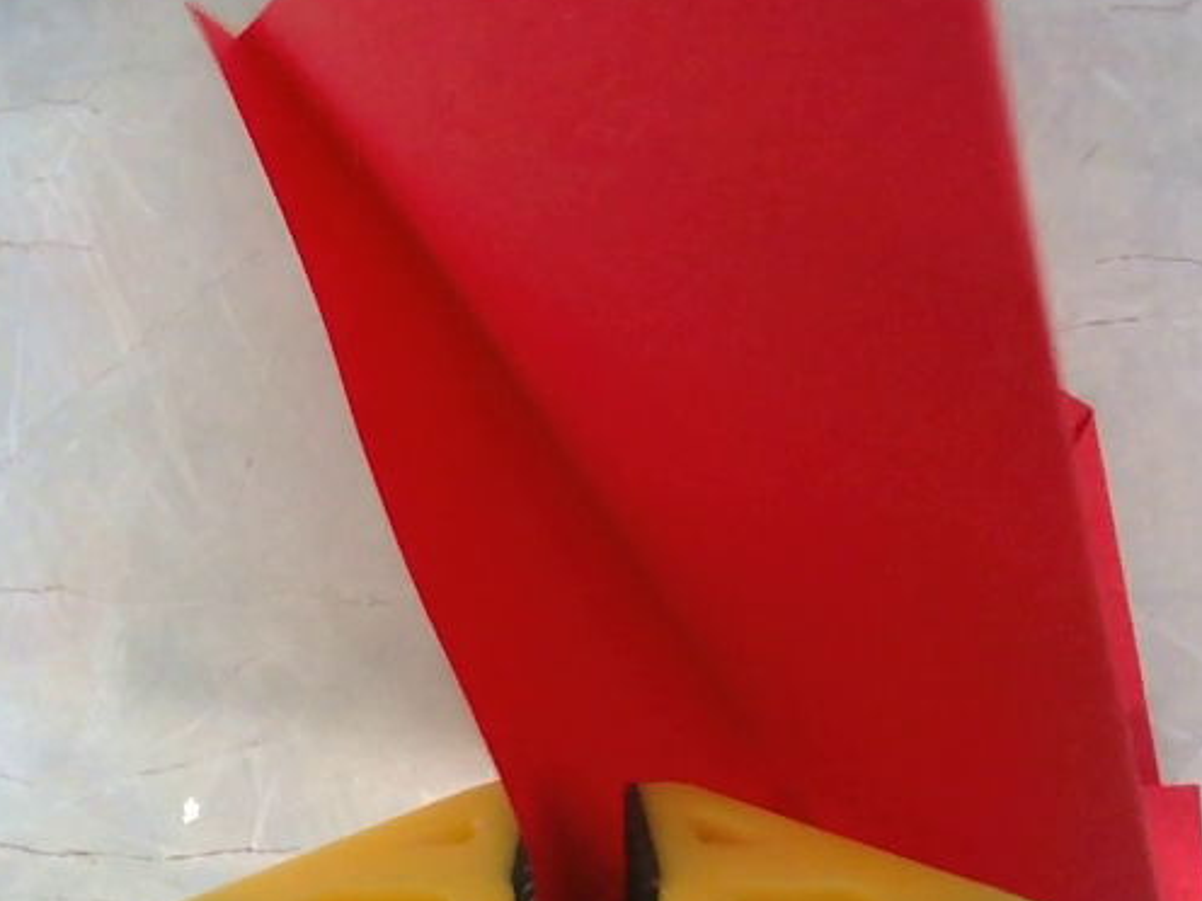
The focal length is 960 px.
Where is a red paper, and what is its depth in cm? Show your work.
Position in the image: (643, 170)
Opposite edges: (400, 543), (1055, 404)
Size in pixels = sqrt((1055 - 400)**2 + (543 - 404)**2) = 670 px
Physical size ~ 7.4 cm
Distance from the camera = focal length * physical size / size in pixels = 960 * 7.4 / 670 = 10.6 cm
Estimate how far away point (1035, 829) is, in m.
0.108
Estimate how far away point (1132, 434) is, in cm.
10.2
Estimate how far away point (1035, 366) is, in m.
0.101
